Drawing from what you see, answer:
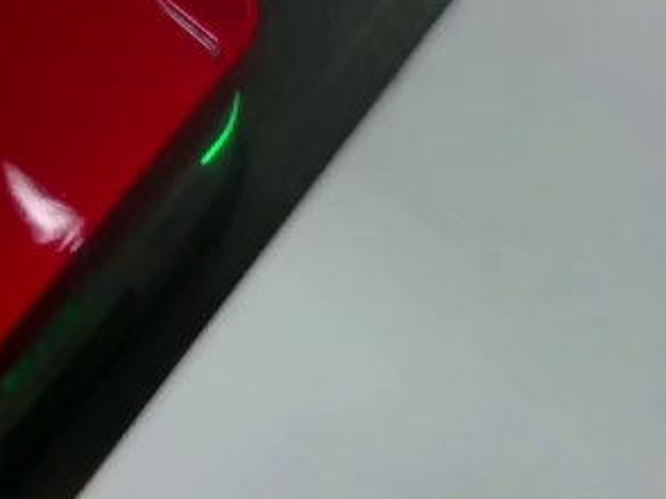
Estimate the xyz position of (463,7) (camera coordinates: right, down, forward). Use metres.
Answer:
(0.018, -0.034, 0.194)

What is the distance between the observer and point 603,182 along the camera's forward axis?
0.630 feet

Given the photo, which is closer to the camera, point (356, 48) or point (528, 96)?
point (528, 96)

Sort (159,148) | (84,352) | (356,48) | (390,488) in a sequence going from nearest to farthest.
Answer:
1. (390,488)
2. (159,148)
3. (84,352)
4. (356,48)

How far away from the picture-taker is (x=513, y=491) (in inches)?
7.23

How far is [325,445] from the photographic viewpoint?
18.2 cm

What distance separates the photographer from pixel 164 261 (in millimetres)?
841

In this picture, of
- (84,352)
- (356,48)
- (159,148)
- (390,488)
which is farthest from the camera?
(356,48)

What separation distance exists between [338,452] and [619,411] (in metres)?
0.039

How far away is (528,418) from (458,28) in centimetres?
5.5

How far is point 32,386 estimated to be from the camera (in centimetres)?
75.4

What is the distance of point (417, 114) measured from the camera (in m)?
0.191

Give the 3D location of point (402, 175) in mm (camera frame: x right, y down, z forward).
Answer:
(10, -10, 189)

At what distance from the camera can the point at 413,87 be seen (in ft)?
0.627

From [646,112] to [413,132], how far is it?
0.110ft

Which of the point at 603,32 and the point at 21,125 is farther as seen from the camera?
the point at 21,125

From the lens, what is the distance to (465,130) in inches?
7.52

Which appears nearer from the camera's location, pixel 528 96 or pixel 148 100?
pixel 528 96

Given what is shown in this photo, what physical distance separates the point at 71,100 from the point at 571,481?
1.757 feet

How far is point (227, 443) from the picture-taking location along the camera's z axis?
0.181 m

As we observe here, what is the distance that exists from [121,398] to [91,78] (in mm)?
312

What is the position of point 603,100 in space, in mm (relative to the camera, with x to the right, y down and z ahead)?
(38, -21, 194)
